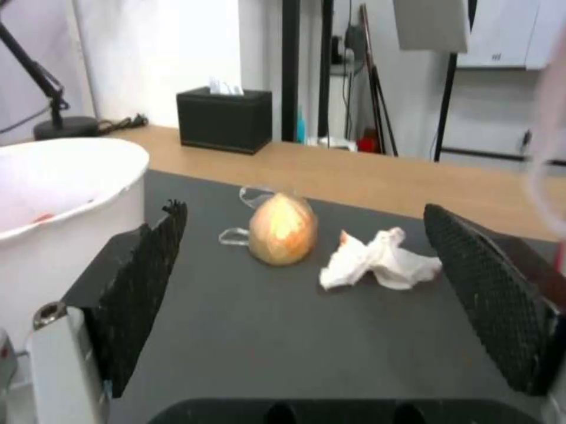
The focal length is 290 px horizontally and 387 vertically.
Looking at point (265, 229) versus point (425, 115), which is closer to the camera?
point (265, 229)

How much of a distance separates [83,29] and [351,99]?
1.41 meters

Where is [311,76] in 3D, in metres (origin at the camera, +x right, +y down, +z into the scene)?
(0.139, -0.487, 1.405)

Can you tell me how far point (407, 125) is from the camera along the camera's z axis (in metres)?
2.63

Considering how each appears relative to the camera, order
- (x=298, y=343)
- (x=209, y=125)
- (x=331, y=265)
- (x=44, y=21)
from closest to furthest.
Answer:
(x=298, y=343) < (x=331, y=265) < (x=209, y=125) < (x=44, y=21)

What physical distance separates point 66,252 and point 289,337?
0.20 meters

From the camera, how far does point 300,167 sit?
0.60 metres

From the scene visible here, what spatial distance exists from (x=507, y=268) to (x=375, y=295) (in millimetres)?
231

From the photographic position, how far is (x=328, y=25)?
1.21 metres

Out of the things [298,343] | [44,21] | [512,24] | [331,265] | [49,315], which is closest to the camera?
[49,315]

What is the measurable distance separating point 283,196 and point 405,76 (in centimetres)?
255.6

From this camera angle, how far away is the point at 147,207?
1.490 feet

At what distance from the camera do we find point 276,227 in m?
0.33

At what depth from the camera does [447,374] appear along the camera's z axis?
233 mm

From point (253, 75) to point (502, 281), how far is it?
0.79m

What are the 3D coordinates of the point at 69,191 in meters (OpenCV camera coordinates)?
(-0.288, -0.017, 0.385)

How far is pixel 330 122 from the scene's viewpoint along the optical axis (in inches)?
69.85

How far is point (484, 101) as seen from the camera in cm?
236.6

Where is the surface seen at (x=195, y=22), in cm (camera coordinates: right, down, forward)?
(-22.4, -35.8, 73.2)

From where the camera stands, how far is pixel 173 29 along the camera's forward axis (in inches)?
29.85

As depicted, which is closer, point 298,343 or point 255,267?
point 298,343

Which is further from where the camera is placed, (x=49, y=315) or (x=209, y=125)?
(x=209, y=125)

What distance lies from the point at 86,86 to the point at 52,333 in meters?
1.05
